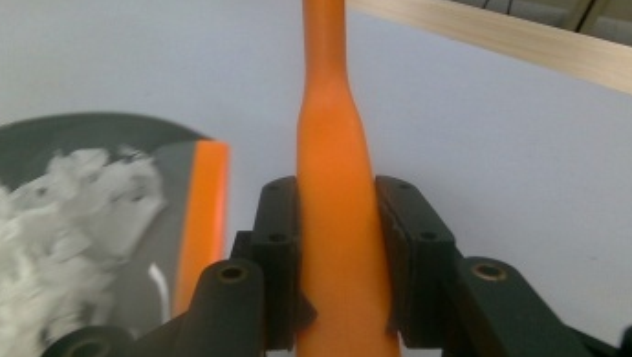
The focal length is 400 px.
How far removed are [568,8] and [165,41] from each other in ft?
4.222

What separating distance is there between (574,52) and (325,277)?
1.069 feet

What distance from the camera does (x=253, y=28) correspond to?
1.005ft

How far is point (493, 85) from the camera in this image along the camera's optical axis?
0.255m

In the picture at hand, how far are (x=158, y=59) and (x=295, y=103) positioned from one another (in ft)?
0.370

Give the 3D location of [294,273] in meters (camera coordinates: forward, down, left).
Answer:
(0.078, 0.019, 0.004)

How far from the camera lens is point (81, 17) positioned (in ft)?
1.060

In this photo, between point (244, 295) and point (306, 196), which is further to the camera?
point (306, 196)

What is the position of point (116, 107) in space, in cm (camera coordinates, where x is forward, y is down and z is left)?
(24.4, -4.5, 12.5)

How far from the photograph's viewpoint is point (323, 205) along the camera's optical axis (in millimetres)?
104

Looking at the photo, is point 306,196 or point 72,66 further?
point 72,66

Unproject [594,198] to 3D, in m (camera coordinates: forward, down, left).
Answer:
(0.195, 0.010, -0.133)

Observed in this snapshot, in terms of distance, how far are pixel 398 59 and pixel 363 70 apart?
28 mm

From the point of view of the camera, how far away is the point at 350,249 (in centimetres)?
9.1

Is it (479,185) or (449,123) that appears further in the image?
(449,123)

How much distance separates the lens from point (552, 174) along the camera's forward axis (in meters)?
0.205

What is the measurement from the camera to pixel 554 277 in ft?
0.548

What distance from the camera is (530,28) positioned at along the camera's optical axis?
1.119 feet

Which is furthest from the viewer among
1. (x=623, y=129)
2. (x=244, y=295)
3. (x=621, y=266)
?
(x=623, y=129)

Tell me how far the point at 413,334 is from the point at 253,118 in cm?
18.0

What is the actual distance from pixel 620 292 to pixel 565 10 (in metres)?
1.307

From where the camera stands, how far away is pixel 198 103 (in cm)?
24.6

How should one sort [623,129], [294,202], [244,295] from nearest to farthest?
[244,295] < [294,202] < [623,129]
